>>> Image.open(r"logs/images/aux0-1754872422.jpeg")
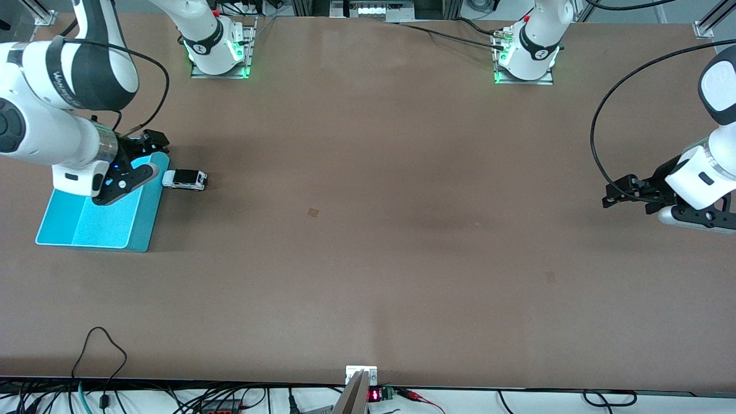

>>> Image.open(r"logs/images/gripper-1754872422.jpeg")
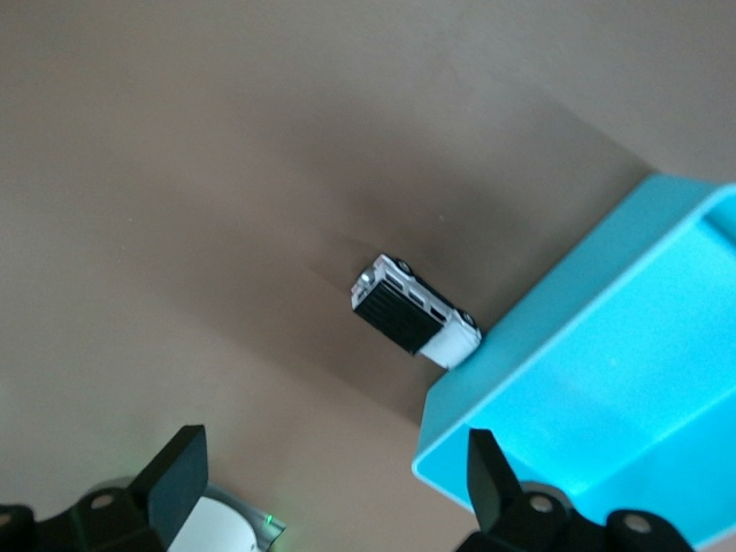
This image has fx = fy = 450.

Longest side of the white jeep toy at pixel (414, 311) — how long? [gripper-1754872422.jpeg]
5.0 in end to end.
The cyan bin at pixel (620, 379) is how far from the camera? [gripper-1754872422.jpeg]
It's about 17.1 in away.
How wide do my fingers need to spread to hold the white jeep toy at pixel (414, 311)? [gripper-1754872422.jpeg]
2.3 in, roughly.
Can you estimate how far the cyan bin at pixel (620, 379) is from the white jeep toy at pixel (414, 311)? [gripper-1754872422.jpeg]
8.9 in
